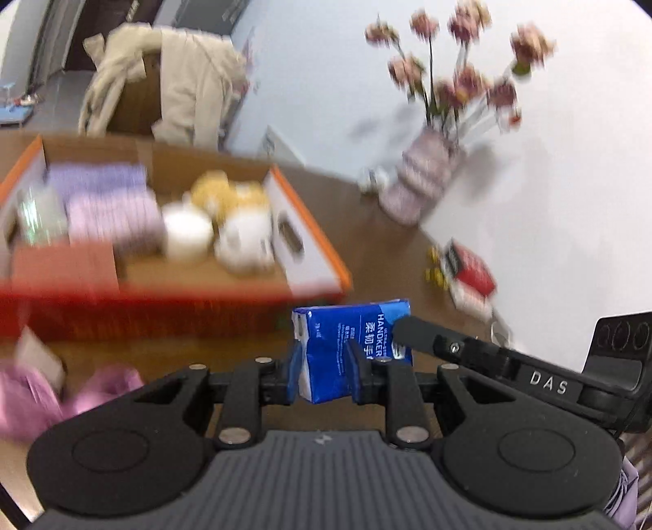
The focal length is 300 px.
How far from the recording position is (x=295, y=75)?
4.053ft

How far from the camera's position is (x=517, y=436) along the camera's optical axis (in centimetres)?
5.0

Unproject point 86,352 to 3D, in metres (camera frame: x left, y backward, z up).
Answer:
(0.181, -0.171, -0.060)

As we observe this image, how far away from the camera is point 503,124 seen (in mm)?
449

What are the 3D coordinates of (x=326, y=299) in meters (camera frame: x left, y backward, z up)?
(-0.001, -0.270, -0.024)

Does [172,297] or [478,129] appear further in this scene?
[478,129]

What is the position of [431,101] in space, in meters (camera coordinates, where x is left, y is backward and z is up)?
(-0.238, -0.577, 0.382)

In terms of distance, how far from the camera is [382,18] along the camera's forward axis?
82.0 cm

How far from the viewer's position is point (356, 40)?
3.042 ft

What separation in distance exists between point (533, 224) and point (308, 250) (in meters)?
0.522

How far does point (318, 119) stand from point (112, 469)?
1246 mm

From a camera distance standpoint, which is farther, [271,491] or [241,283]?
[241,283]

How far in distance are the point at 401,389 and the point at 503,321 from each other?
2.114 ft

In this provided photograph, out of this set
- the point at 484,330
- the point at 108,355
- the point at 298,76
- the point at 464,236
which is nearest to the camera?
the point at 108,355

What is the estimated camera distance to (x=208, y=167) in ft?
1.161

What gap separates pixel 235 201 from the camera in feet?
1.088

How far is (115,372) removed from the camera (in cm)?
15.6

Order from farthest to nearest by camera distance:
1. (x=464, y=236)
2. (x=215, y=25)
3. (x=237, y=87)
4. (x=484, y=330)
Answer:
(x=215, y=25) > (x=237, y=87) > (x=464, y=236) > (x=484, y=330)

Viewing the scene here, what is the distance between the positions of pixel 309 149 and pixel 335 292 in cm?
101.6

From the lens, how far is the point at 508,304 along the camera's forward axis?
59.3cm

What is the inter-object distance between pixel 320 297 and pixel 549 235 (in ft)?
1.807

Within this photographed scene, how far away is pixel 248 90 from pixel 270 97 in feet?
1.159

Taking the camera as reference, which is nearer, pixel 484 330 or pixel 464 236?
pixel 484 330
